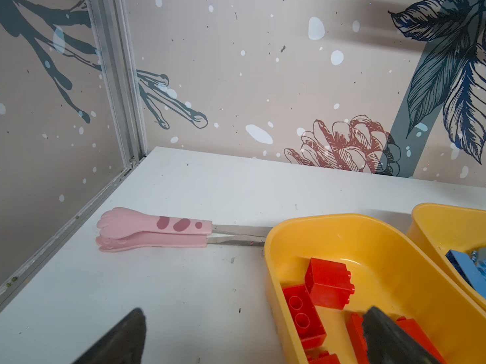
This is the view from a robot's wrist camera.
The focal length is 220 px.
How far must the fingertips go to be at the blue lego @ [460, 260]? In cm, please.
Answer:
30.3 centimetres from the fingertips.
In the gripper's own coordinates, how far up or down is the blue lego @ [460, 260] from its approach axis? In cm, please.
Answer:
It's 10.1 centimetres down in the gripper's frame.
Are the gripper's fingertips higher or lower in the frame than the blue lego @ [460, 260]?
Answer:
The gripper's fingertips are lower in the frame.
